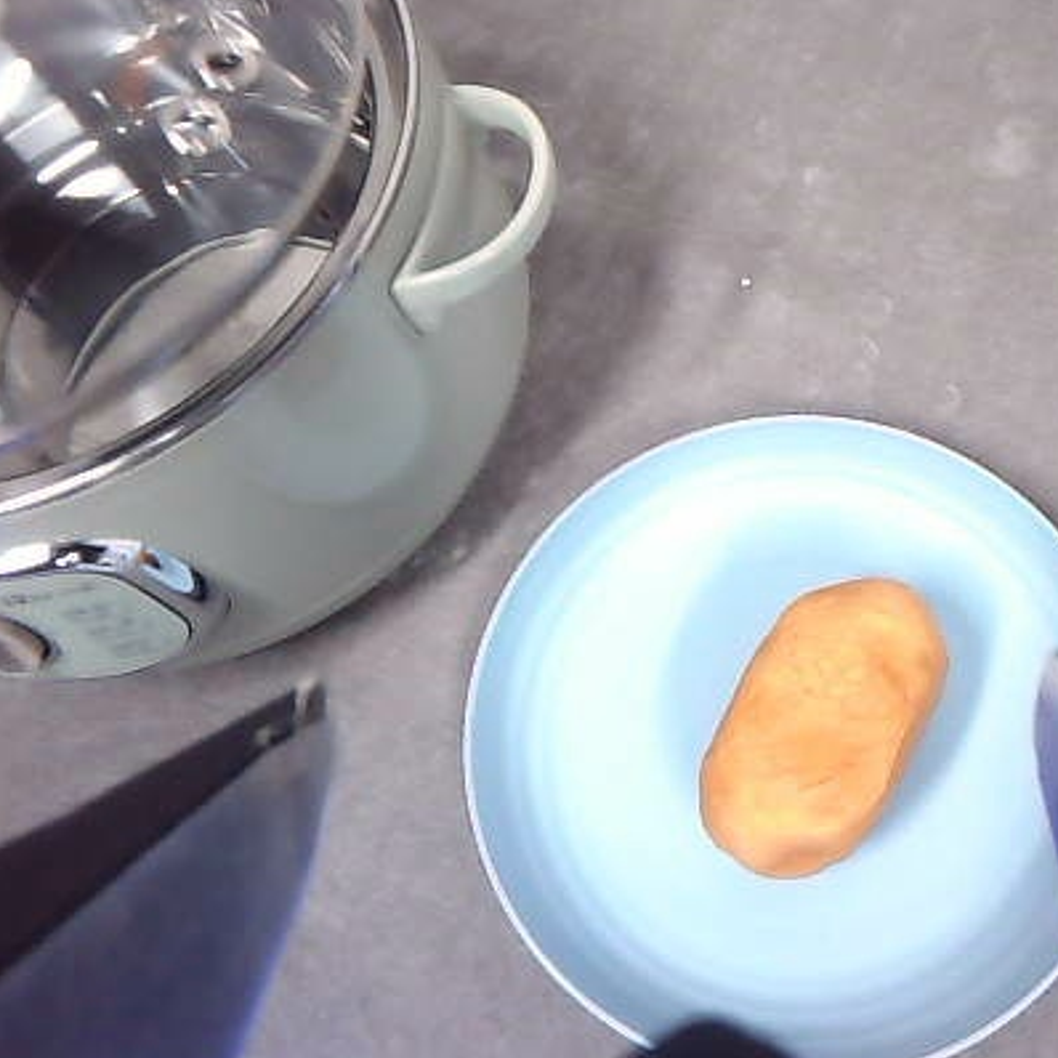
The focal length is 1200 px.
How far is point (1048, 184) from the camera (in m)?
0.455
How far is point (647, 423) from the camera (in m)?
0.434
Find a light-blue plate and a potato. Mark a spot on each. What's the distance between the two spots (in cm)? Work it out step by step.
Light-blue plate: at (878, 963), depth ≈ 34.2 cm
Potato: at (833, 705), depth ≈ 32.2 cm
Offset in the image plane ≈ 7.9 cm
Depth offset = 34.2 − 32.2 = 2.0 cm
Distance = √(offset in the image plane² + depth offset²) = √(7.9² + 2.0²) = 8.1 cm
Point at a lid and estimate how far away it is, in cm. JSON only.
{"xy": [70, 227], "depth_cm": 44.3}
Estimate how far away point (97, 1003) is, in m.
0.079
